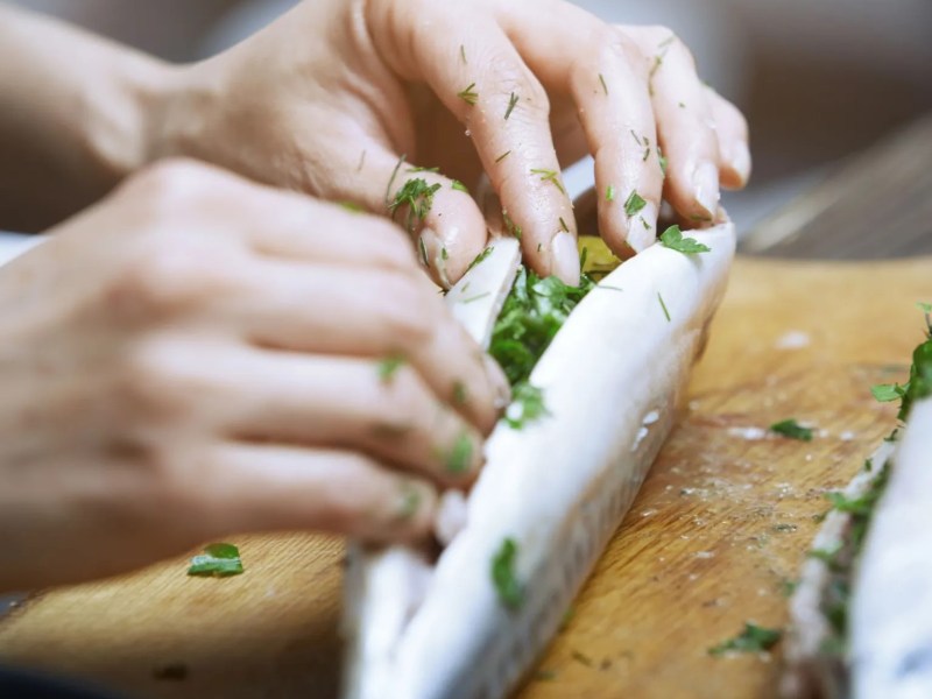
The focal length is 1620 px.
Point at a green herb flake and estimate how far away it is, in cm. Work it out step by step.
Position in the image: (748, 641)
Endpoints: (708, 650), (782, 633)
Size in pixels = sqrt((782 - 708)^2 + (650 - 633)^2) = 76 px
Actual size: about 1.7 cm
Depth = focal length * actual size / size in pixels = 1620 * 1.7 / 76 = 36.2 cm
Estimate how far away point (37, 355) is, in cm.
31.1
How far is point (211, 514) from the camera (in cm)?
30.3
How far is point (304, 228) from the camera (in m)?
0.315
